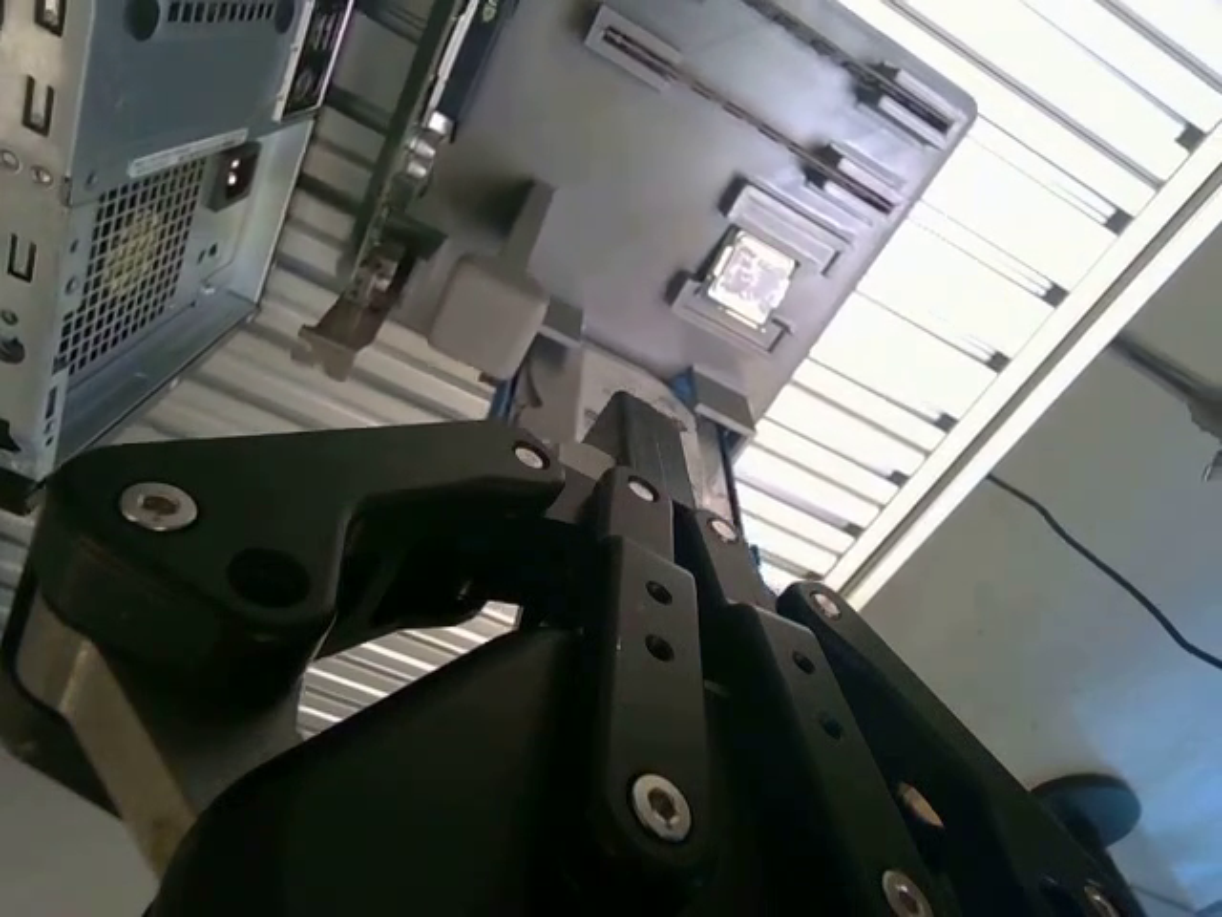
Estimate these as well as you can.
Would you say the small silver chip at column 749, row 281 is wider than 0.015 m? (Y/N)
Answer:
Y
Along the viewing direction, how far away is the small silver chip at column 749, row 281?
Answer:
~0.340 m
